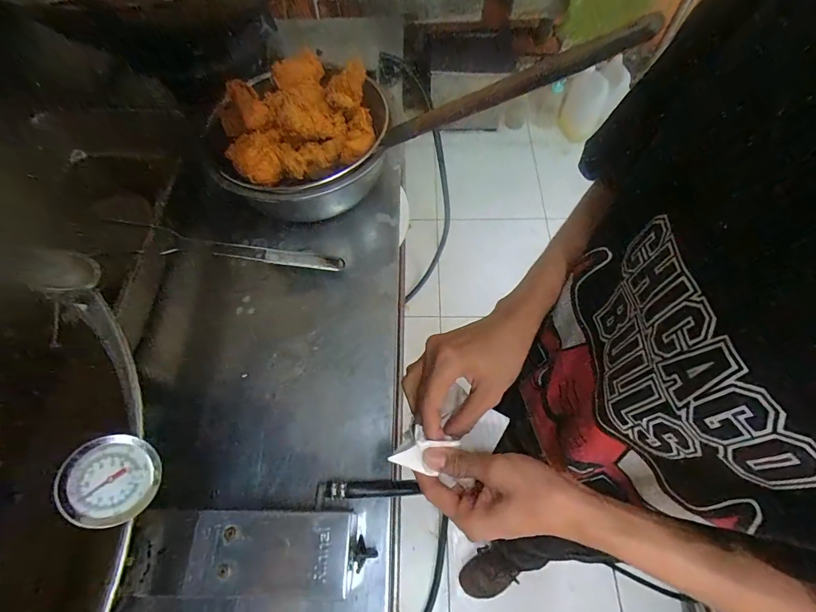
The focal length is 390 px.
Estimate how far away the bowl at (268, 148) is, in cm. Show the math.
Edge pixels: (204, 136), (384, 136)
Actual size ≈ 32.8 cm
Size in pixels = 384 - 204 = 180 px
Depth = focal length × actual size / size in pixels = 390 × 32.8 / 180 = 71.1 cm
